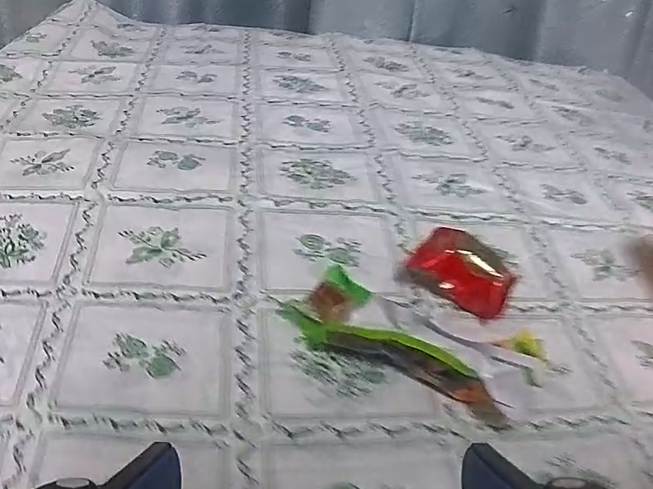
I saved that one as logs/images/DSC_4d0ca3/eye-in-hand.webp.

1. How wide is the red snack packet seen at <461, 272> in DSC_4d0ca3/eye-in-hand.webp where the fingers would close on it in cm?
4.0
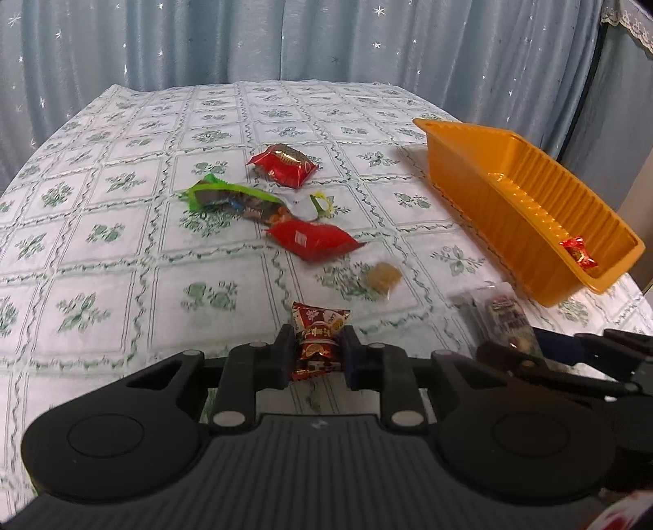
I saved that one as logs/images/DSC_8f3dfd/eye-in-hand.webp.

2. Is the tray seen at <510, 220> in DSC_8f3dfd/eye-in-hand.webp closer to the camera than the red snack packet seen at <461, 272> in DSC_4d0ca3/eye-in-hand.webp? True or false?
True
